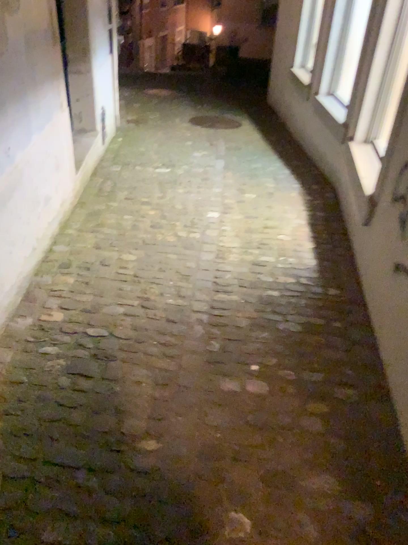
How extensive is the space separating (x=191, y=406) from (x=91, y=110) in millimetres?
3143

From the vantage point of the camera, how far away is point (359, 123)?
344 cm

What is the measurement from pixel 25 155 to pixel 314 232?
5.93 ft

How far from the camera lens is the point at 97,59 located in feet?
12.9

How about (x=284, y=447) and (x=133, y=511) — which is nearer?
(x=133, y=511)

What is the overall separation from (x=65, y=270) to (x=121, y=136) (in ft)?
9.14

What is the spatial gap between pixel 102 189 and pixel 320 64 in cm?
271

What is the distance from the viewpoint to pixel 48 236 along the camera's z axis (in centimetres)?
250

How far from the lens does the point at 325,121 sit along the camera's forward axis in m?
4.34

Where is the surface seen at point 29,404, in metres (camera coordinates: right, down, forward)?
(-0.60, 0.48, 1.56)

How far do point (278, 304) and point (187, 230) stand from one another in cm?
95

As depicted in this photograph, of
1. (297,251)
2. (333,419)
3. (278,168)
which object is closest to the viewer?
(333,419)

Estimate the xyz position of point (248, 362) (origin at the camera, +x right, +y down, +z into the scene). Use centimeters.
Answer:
(19, 39, 183)

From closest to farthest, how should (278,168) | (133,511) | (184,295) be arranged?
1. (133,511)
2. (184,295)
3. (278,168)

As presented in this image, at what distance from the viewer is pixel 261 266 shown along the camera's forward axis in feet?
8.29

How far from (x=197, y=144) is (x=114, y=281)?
275 cm

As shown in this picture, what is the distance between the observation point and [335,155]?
12.9 ft

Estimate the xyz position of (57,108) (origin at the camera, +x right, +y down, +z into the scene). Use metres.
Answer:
(-0.83, -0.90, 2.56)

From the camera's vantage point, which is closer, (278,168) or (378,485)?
(378,485)

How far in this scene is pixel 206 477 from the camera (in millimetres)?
1363

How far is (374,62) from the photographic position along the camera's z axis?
3184 mm

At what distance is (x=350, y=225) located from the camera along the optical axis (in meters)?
2.96

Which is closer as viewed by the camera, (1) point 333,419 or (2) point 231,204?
(1) point 333,419
